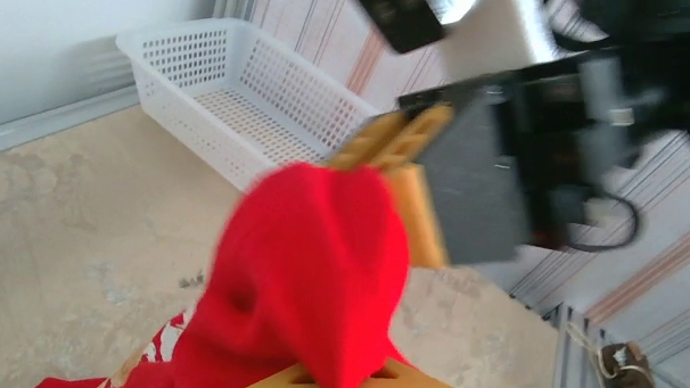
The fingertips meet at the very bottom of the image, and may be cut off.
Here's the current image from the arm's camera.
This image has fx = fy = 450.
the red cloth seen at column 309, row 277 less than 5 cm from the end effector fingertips yep
